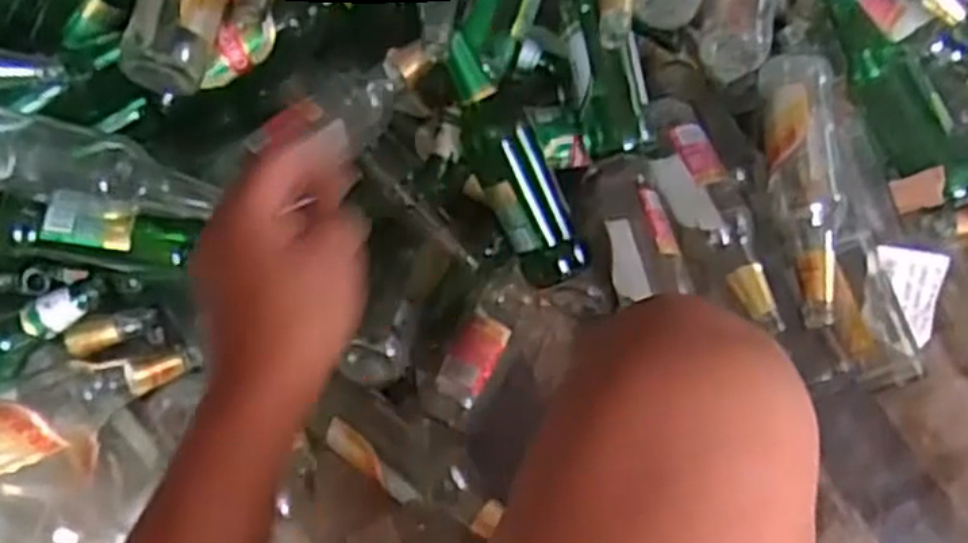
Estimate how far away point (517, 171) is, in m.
0.828
